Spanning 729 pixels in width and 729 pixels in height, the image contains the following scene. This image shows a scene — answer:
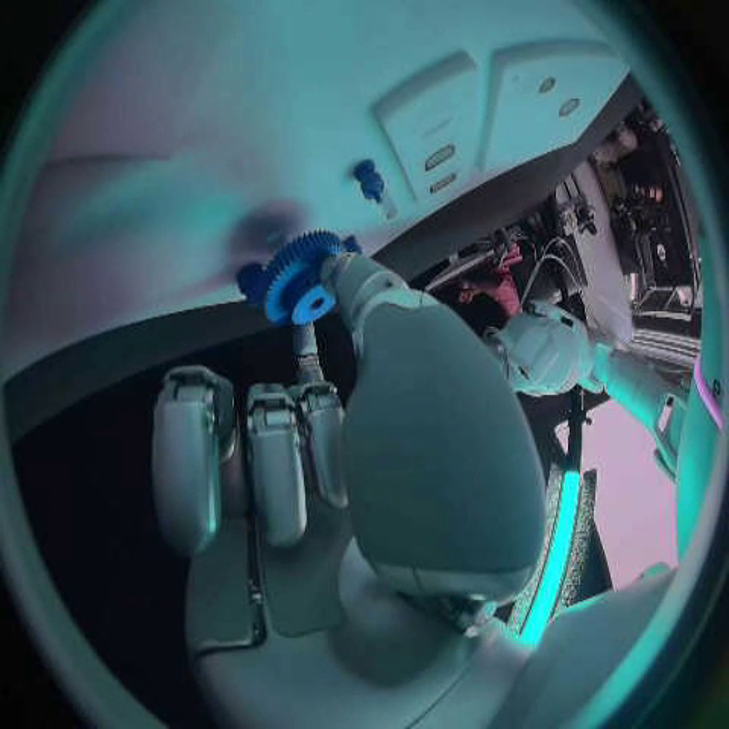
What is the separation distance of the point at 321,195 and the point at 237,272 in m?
0.076

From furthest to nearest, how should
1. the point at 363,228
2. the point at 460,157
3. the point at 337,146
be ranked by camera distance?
the point at 363,228
the point at 460,157
the point at 337,146

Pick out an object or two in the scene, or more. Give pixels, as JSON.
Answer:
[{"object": "gear", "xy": [302, 281]}, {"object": "board", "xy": [181, 154]}]

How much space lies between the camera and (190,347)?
195mm

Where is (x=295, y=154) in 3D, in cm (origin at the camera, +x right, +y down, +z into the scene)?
(-3.0, -7.8, 7.3)

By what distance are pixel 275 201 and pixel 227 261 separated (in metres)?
0.049

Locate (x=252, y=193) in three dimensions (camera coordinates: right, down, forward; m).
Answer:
(-0.053, -0.068, 0.080)

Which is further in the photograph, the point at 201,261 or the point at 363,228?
the point at 363,228

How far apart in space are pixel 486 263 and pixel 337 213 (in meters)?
1.655

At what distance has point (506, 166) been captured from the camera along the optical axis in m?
0.138

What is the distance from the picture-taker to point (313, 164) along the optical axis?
0.277ft

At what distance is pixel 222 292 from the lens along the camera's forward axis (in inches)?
5.48

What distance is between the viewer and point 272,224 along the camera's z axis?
0.109 meters

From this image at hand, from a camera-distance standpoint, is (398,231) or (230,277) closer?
(230,277)

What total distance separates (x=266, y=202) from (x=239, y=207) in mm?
15

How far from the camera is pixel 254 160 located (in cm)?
6.4

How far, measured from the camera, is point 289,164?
3.03 inches

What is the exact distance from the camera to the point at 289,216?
0.368 feet
